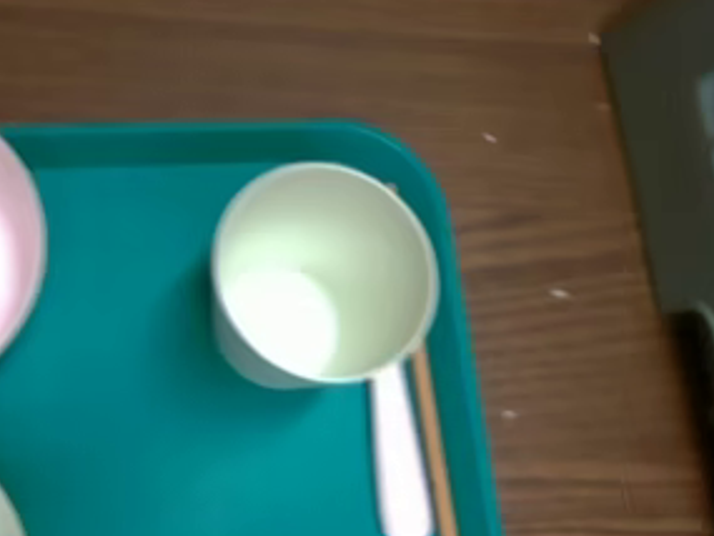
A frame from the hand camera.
Find the distance between the spot at (670, 381) and the spot at (444, 113). I need it in cm.
17.0 centimetres

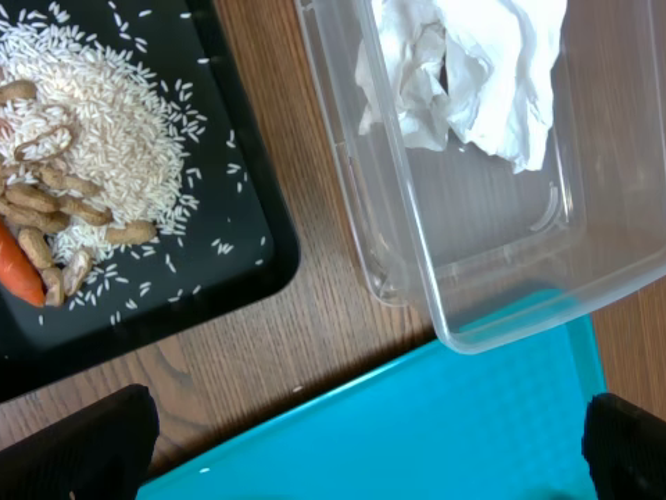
Find the distance between the spot at (185, 432) and the spot at (203, 138). I need it in cm.
18.6 centimetres

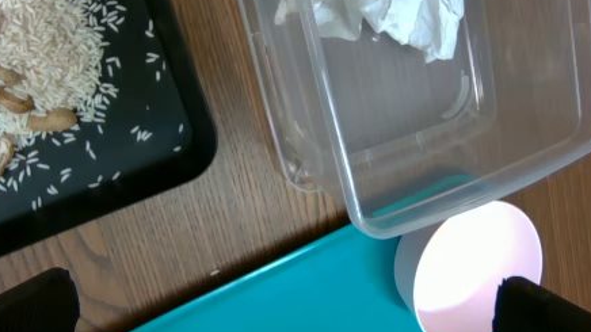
Find the distance between the spot at (575, 208) and the spot at (568, 260). I need it in cm.
5.4 centimetres

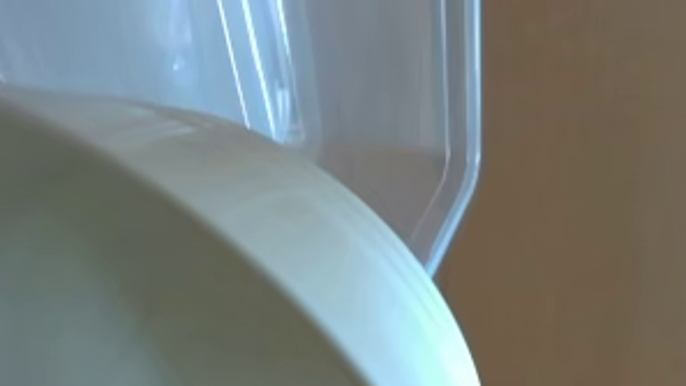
Find the distance between the spot at (56, 65) and the spot at (684, 105). I need it in cm.
45.4 centimetres

